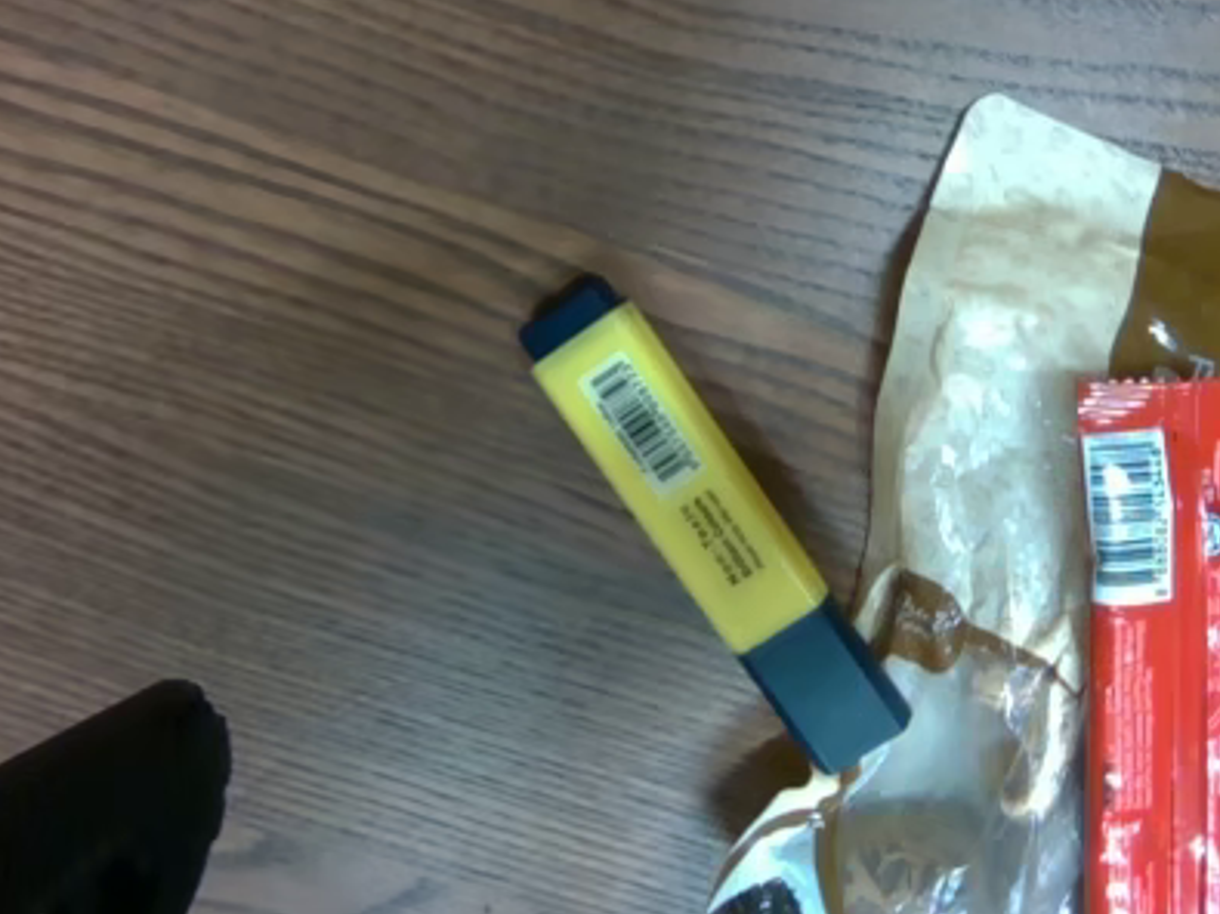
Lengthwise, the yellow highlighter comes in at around 4.6 inches.
